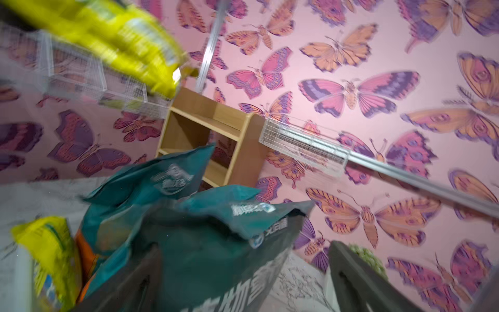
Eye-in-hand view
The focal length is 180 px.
- Which side of the fingers is the yellow fertilizer bag @ <44, 235> on, and how far over? Give it in centimeters.
- Left: 24.3 cm
- Please tell me the depth of the yellow fertilizer bag @ <44, 235> as seen from the camera. Give it in centimeters.
- About 21.1 cm
